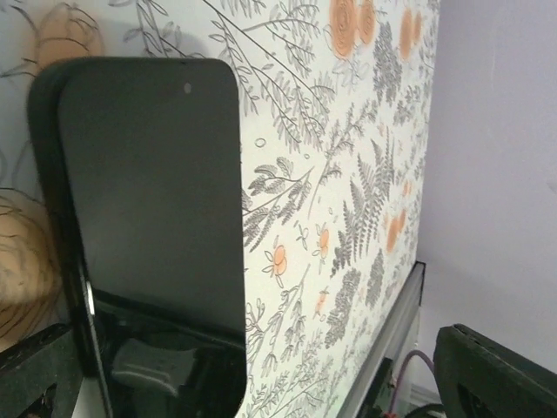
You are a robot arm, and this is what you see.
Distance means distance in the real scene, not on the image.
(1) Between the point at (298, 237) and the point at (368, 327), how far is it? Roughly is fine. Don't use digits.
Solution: twenty-two centimetres
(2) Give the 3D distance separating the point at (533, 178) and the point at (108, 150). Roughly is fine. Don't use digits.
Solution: fifty-seven centimetres
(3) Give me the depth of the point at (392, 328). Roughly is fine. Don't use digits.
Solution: forty-nine centimetres
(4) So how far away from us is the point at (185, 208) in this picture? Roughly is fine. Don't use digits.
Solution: eleven centimetres
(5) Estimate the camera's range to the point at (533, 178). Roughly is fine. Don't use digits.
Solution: fifty-one centimetres
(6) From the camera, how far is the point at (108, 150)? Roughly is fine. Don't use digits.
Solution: eight centimetres
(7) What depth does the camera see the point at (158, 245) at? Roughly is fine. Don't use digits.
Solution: ten centimetres
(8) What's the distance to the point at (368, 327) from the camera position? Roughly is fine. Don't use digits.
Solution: thirty-nine centimetres
